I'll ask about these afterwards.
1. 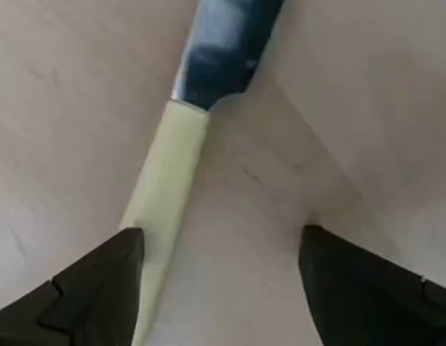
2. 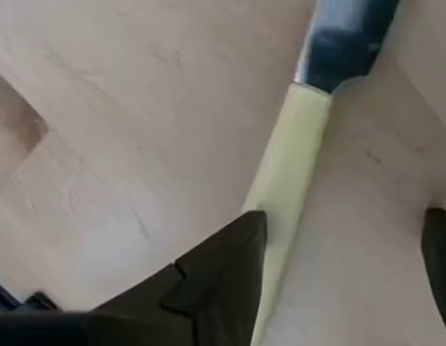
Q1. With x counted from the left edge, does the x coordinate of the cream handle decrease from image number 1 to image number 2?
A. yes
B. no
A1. B

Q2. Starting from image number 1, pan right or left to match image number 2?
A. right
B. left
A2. B

